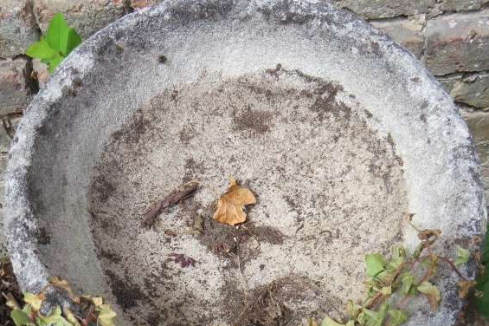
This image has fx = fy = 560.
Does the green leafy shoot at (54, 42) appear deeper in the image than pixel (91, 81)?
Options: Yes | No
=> Yes
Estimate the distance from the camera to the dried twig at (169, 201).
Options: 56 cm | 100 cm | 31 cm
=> 56 cm
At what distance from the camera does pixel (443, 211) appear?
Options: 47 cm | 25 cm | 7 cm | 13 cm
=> 47 cm
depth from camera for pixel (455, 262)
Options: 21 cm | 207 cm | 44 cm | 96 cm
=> 44 cm
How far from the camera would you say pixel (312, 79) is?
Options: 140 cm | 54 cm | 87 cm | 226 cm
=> 54 cm
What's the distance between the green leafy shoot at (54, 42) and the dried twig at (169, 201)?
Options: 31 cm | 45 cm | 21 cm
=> 21 cm
